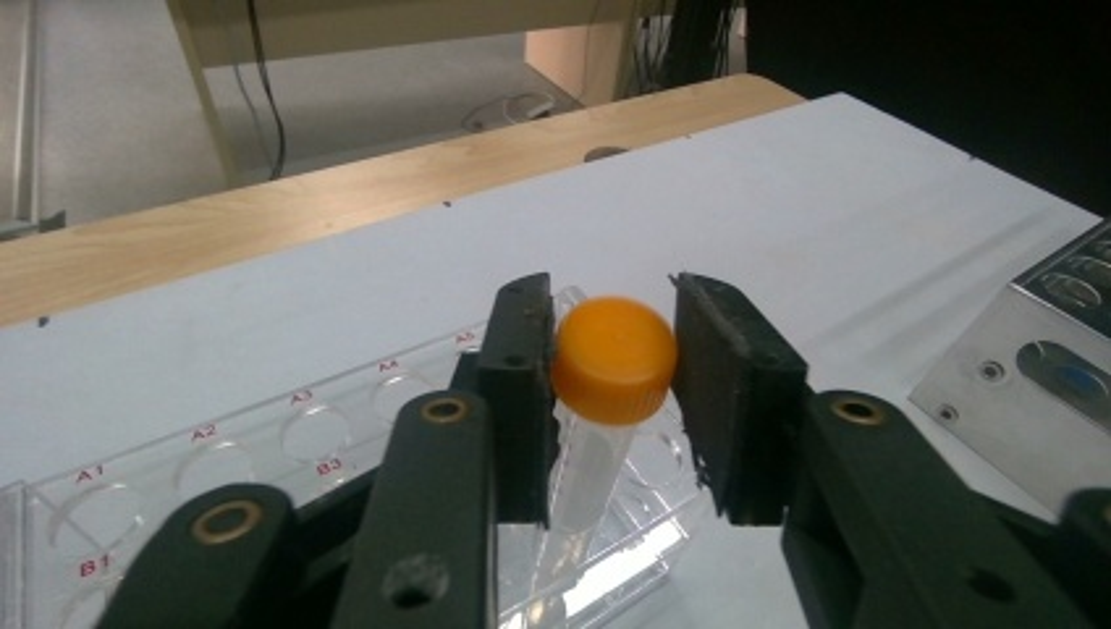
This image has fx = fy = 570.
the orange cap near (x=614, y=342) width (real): 1.9cm.
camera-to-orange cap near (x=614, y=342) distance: 9.4cm.
